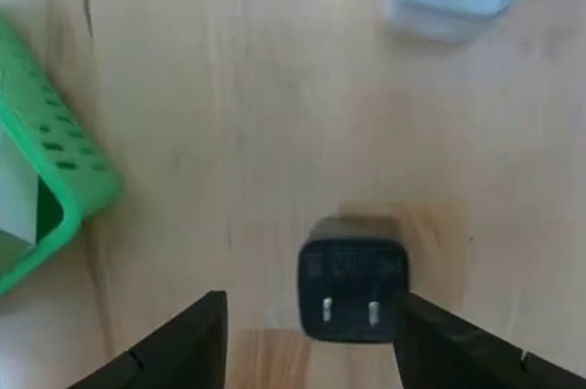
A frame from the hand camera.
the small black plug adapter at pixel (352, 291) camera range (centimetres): 18
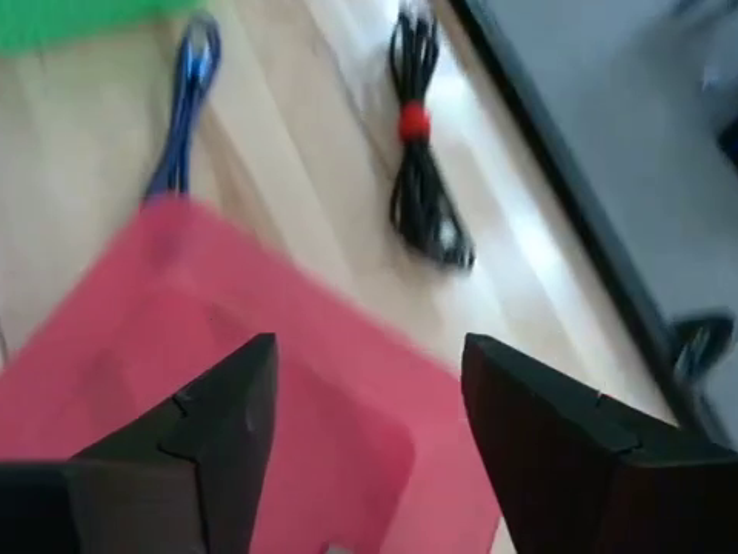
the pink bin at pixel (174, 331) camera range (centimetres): 25
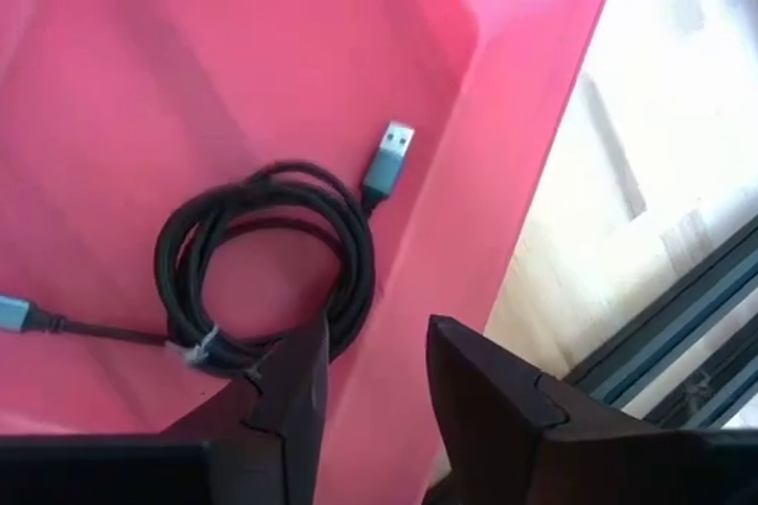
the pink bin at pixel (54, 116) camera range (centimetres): 17
